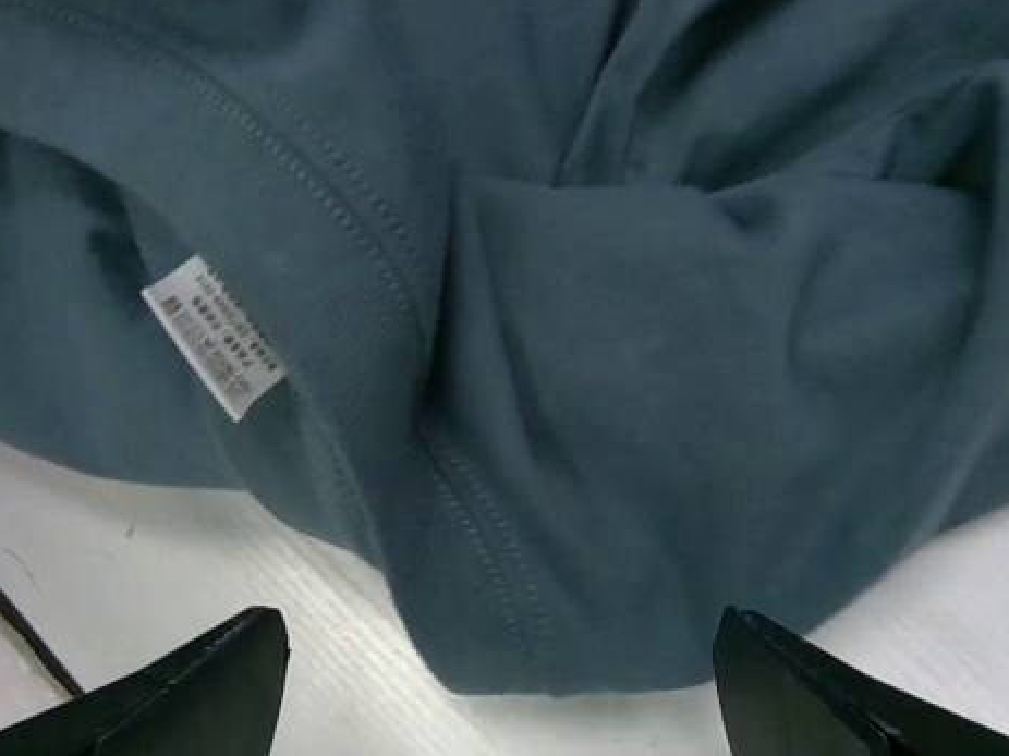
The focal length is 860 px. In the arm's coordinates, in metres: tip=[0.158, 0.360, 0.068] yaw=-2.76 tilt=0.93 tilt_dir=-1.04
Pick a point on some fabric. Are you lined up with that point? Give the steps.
Fabric: at (670, 303)
Spot straight below the gripper: (523, 618)
Error right in the image ~ 0.030 m
Error up in the image ~ 0.060 m
Image right, in the arm's axes = (cos(yaw), sin(yaw)) = (cos(-2.76), sin(-2.76)) = (-0.928, -0.372)
Image up, in the arm's axes = (-sin(yaw), cos(yaw)) = (0.372, -0.928)
Move = error right * image right + error up * image up = 0.030 * (-0.928, -0.372) + 0.060 * (0.372, -0.928) = (-0.006, -0.067) m
New position = tip + move = (0.158, 0.360) + (-0.006, -0.067) = (0.152, 0.293) m
Distance to move = sqrt((-0.006)**2 + (-0.067)**2) = 0.067 m
Lined up (within 0.02 m)? 0.067 >= 0.02, so no
